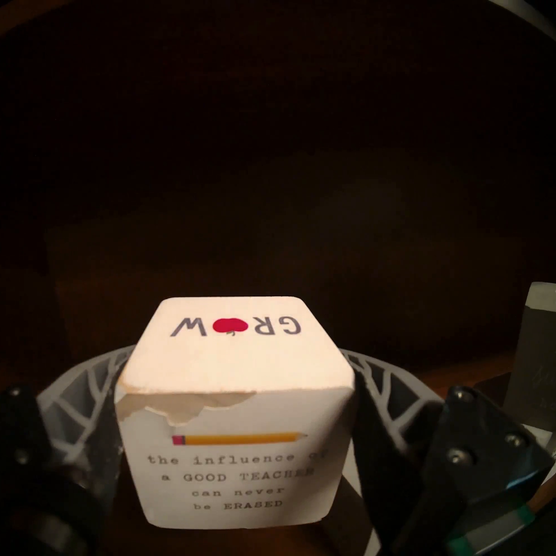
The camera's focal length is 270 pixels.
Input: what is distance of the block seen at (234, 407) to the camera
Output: About 0.075m
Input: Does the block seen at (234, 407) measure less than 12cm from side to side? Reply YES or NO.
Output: YES
